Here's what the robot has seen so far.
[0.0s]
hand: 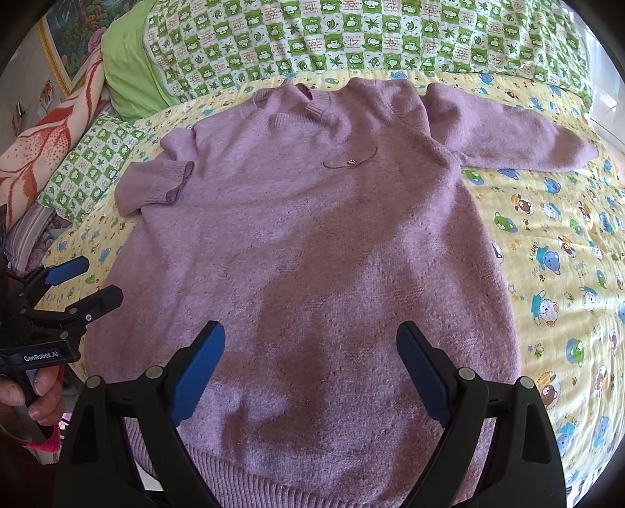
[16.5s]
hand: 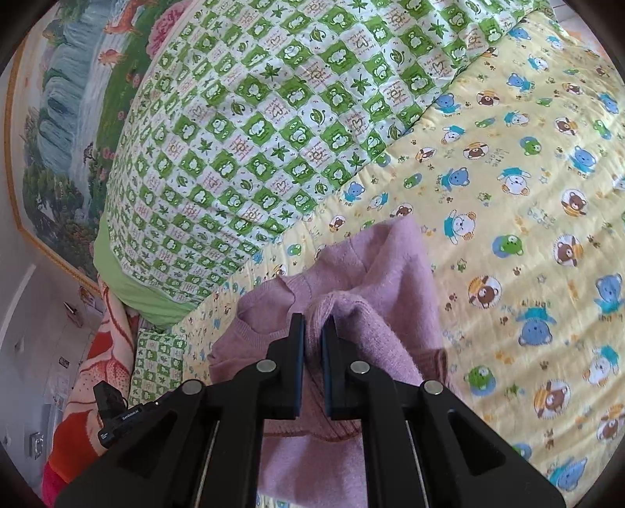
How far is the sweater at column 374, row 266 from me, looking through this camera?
9.2 in.
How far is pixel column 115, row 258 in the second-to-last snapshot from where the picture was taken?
12.1 in.
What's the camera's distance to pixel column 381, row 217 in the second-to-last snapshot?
8.7 in.
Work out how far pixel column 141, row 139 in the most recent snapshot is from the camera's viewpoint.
13.4 in.
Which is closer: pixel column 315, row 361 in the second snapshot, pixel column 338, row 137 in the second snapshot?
Pixel column 315, row 361 in the second snapshot.
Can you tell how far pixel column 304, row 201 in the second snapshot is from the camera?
16.3 in.
